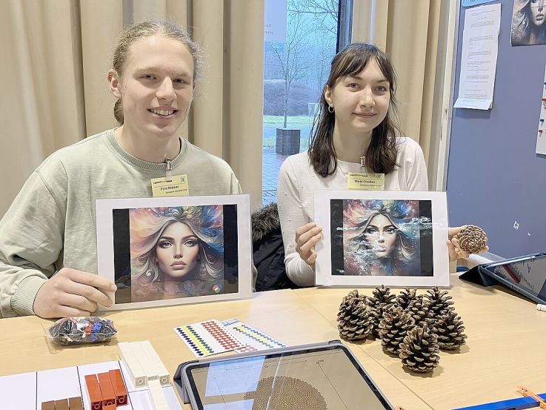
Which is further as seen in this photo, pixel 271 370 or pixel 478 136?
pixel 478 136

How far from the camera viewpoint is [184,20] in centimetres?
240

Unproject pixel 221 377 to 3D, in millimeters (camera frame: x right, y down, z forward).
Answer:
(-93, 310, 925)

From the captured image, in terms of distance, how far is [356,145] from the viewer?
1863mm

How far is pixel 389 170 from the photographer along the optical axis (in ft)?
6.07

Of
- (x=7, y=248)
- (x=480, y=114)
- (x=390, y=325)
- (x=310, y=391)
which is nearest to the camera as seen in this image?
(x=310, y=391)

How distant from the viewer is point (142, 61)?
142 centimetres

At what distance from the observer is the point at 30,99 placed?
2237 mm

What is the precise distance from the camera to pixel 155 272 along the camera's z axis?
129 centimetres

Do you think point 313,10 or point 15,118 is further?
point 313,10

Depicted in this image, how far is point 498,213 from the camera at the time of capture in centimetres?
257

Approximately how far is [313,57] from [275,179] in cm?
76

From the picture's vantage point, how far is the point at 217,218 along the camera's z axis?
1.34 meters

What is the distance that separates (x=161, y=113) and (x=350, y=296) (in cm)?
72

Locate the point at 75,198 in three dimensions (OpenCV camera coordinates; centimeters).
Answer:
(-55, -2, 144)

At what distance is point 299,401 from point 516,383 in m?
0.45

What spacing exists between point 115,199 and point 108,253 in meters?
0.13

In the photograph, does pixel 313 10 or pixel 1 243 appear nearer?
pixel 1 243

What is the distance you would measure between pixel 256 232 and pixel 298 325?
88cm

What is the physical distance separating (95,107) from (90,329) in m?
1.46

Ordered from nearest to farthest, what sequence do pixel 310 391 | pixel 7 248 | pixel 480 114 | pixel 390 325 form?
pixel 310 391
pixel 390 325
pixel 7 248
pixel 480 114

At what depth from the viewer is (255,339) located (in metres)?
1.13

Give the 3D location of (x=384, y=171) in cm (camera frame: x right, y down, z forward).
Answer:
(40, -12, 185)
